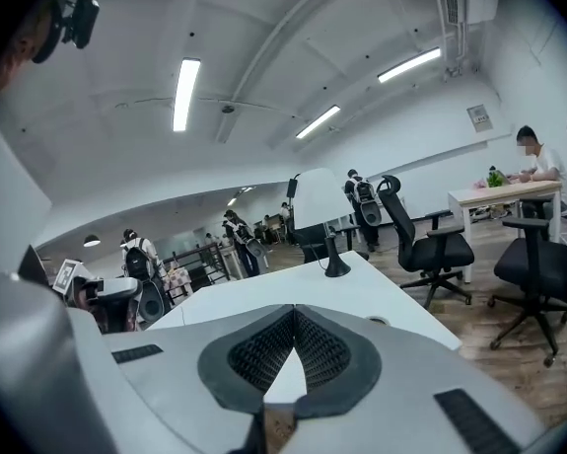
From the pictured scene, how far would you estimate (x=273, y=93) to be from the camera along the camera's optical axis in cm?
246.3

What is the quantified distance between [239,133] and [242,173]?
1043mm

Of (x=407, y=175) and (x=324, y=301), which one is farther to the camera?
(x=407, y=175)

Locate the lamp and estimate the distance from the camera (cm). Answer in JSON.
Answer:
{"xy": [318, 197], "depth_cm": 44.4}

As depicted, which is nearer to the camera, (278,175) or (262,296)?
(262,296)

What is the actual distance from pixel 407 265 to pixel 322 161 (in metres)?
4.419

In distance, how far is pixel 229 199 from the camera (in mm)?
5579

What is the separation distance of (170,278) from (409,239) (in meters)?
2.753

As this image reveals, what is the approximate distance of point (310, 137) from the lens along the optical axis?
4154mm

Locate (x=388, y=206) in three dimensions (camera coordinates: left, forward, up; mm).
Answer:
(-767, 949, 155)

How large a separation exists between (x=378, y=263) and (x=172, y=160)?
4630 mm

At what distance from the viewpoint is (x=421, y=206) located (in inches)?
106.47

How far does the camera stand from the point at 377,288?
1.127 feet

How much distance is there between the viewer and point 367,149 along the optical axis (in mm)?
3364

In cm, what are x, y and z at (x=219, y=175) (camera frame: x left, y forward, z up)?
(162.4, 355.1, 130.6)

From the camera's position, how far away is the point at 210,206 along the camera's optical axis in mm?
5280

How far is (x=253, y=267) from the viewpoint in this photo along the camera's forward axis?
3.283m

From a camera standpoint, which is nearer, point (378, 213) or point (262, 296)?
point (262, 296)
